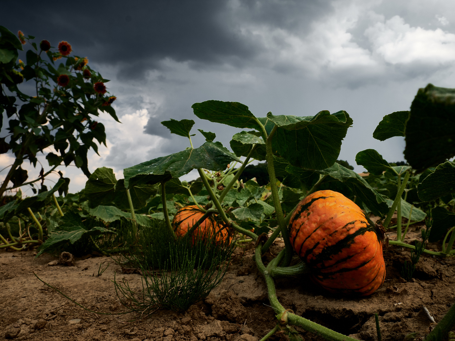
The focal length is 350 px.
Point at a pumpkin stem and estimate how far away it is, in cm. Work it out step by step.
Pixel: (166, 210)
Edges: (161, 182), (174, 239)
Span in the image = sqrt((174 - 161)^2 + (239 - 182)^2) = 58 px
True span ≈ 14.9 cm
Depth = focal length * true span / span in the image = 350 * 14.9 / 58 = 89.9 cm
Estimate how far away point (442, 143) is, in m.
0.349
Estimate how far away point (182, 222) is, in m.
0.925
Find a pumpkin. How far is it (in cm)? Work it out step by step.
Pixel: (338, 243)
Edges: (305, 198), (373, 292)
Span in the image = sqrt((373 - 305)^2 + (292 - 198)^2) = 116 px
True span ≈ 20.4 cm
Depth = focal length * true span / span in the image = 350 * 20.4 / 116 = 61.6 cm
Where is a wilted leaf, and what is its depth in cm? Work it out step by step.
Pixel: (311, 138)
Edges: (272, 143), (345, 134)
Span in the image = sqrt((345 - 272)^2 + (143 - 134)^2) = 74 px
True span ≈ 14.0 cm
Depth = focal length * true span / span in the image = 350 * 14.0 / 74 = 66.2 cm
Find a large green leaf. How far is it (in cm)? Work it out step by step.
Pixel: (184, 162)
Edges: (123, 173), (232, 153)
Span in the image = sqrt((232 - 123)^2 + (173 - 153)^2) = 111 px
True span ≈ 20.9 cm
Depth = focal length * true span / span in the image = 350 * 20.9 / 111 = 65.9 cm
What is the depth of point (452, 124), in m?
0.345
